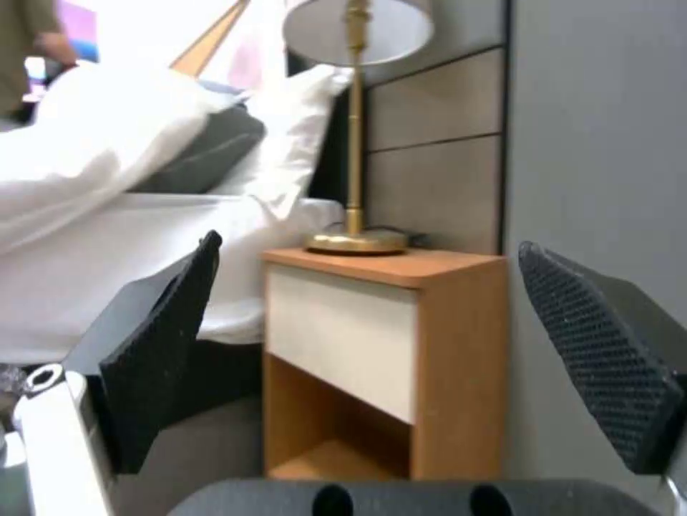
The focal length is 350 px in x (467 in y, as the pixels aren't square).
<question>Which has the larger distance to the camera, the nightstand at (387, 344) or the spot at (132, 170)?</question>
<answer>the spot at (132, 170)</answer>
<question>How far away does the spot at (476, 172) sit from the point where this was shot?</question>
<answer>69.7 cm</answer>
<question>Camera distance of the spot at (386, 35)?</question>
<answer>72.5 cm</answer>
